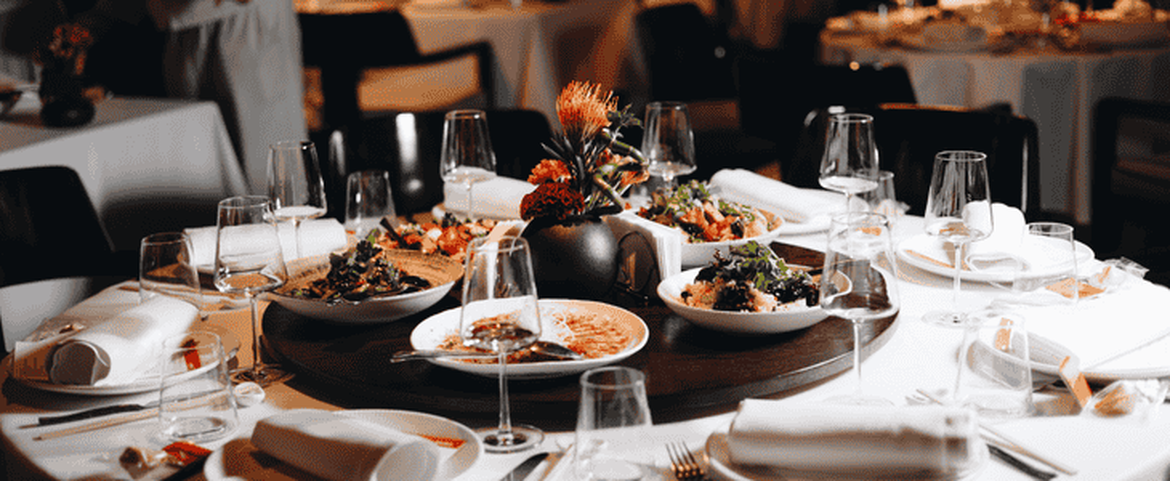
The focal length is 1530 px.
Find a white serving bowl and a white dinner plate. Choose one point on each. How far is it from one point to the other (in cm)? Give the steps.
White serving bowl: pixel (374, 305), depth ≈ 183.6 cm
White dinner plate: pixel (548, 332), depth ≈ 178.6 cm
Offset across the image ≈ 21.2 cm
Depth offset = 183.6 - 178.6 = 5.0 cm
Total distance = √(offset across the image² + depth offset²) = √(21.2² + 5.0²) = 21.8 cm
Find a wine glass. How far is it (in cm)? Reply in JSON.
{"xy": [500, 323], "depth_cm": 151.9}
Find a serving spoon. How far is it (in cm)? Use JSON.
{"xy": [534, 348], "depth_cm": 170.2}
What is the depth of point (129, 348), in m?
1.745
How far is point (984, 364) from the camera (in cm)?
156.7
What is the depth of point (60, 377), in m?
1.714
